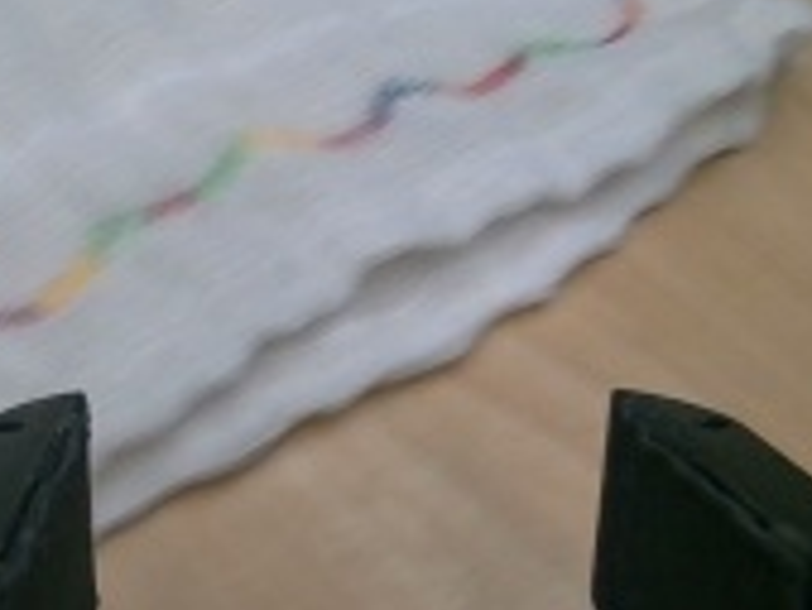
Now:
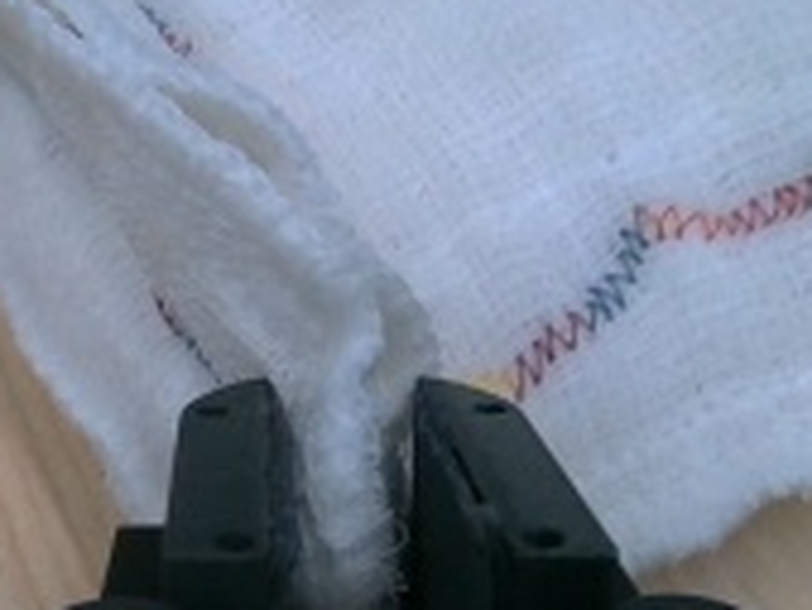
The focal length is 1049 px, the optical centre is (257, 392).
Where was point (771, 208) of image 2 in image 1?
[354, 134]
